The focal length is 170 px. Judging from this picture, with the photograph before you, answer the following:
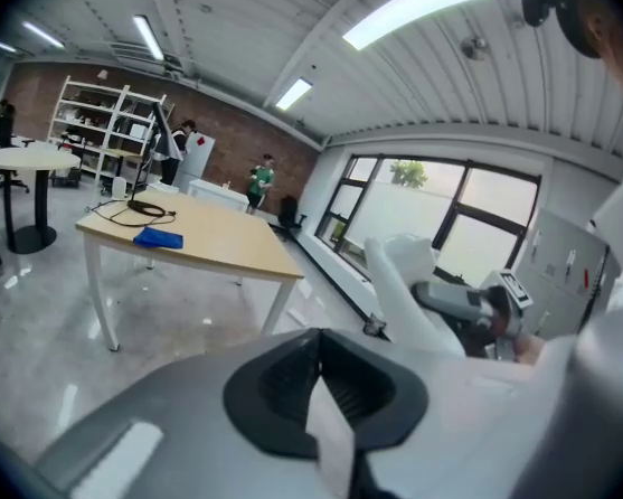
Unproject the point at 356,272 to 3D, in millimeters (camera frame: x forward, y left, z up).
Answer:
(2458, -667, -344)

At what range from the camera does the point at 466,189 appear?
1447 mm

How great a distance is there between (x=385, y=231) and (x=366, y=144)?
162.3 cm

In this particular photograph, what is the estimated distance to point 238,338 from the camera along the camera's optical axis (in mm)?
1030

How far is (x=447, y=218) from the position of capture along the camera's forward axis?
61.73 inches

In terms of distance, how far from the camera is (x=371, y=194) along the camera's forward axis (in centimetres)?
271.8

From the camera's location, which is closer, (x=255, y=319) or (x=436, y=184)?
(x=255, y=319)

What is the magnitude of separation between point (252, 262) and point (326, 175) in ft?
10.929

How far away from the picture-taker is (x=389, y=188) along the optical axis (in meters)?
2.435

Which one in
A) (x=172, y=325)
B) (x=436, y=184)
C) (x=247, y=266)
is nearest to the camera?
(x=247, y=266)

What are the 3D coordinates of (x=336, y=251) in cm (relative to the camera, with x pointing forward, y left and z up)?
(308.0, -45.3, -3.0)

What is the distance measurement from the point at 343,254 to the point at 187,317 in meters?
2.494

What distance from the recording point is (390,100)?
1.523 meters

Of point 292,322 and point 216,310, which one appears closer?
point 216,310

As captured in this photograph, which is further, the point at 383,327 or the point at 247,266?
the point at 383,327

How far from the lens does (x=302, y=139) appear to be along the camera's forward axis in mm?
3361

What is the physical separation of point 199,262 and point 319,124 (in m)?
3.733

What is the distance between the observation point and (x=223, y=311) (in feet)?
3.863

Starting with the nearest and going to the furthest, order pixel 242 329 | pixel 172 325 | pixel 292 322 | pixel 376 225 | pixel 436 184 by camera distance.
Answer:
pixel 172 325, pixel 242 329, pixel 292 322, pixel 436 184, pixel 376 225

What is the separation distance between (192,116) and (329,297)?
4106 millimetres

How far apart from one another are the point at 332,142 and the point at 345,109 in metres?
1.247

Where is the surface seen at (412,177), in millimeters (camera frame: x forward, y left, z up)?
(2134, -1469, 1058)

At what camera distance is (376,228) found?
2.514 m
